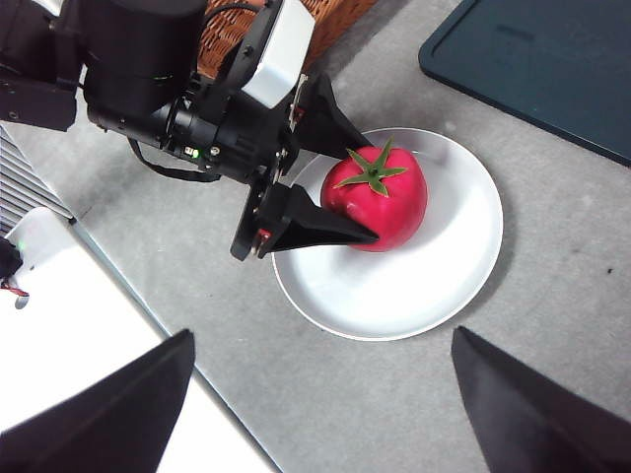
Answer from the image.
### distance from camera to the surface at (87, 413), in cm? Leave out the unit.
7.9

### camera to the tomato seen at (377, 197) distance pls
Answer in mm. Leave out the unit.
303

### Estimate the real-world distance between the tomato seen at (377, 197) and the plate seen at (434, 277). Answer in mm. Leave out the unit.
82

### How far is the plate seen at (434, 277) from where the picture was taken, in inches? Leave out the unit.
13.3

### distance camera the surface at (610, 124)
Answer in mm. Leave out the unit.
337

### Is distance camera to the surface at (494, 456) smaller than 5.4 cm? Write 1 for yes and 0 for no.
0

